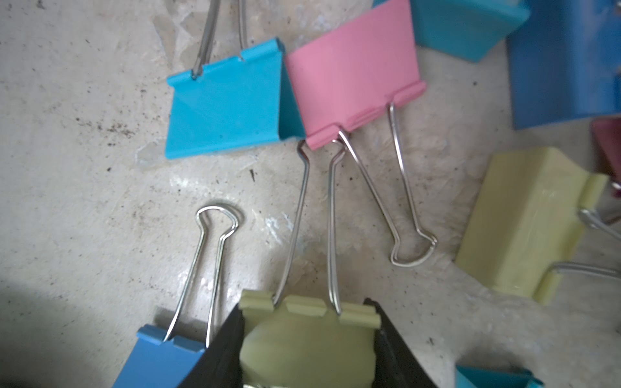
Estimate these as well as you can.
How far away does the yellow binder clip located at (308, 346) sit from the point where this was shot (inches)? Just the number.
2.8
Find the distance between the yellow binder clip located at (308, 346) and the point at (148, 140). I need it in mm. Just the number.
116
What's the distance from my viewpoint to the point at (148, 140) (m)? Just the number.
0.111
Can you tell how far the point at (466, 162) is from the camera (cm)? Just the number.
10.0
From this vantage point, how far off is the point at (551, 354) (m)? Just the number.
0.101
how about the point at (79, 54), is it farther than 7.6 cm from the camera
Yes.
